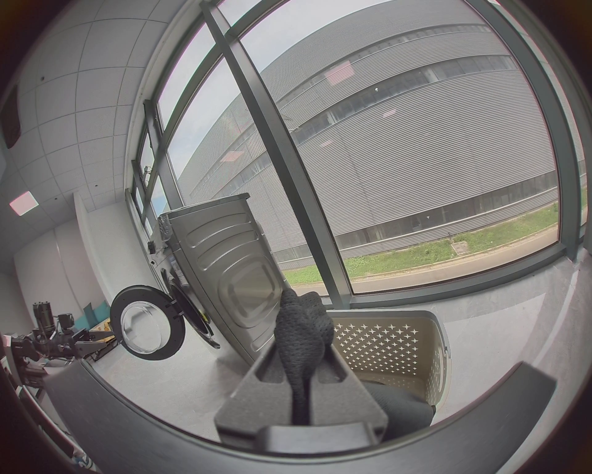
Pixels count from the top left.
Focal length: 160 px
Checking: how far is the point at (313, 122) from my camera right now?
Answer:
677 millimetres.
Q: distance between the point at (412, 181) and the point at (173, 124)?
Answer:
2164 millimetres.
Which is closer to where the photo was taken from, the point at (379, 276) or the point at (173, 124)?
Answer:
The point at (379, 276).
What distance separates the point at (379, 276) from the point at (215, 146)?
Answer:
1456 millimetres.
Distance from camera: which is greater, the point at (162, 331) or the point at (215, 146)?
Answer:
The point at (215, 146).
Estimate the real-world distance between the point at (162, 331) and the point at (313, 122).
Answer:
1381 millimetres.
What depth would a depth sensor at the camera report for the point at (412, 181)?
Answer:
586 millimetres.
